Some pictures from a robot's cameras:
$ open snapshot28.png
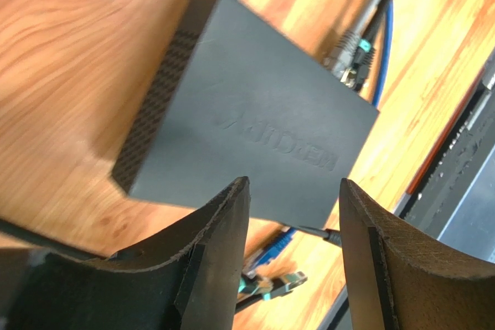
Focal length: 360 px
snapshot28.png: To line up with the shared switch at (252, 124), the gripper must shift left.
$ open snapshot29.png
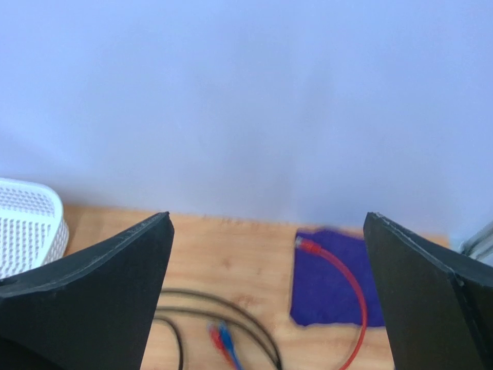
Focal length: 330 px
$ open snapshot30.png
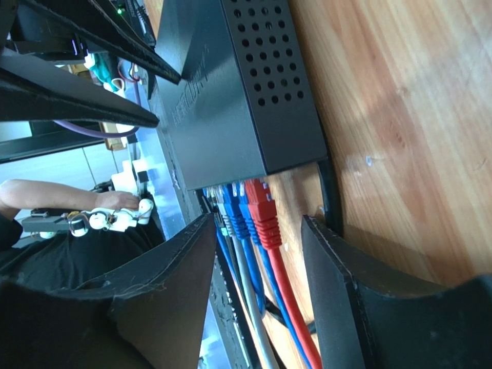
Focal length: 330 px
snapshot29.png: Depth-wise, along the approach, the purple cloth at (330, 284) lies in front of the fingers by fourteen centimetres.
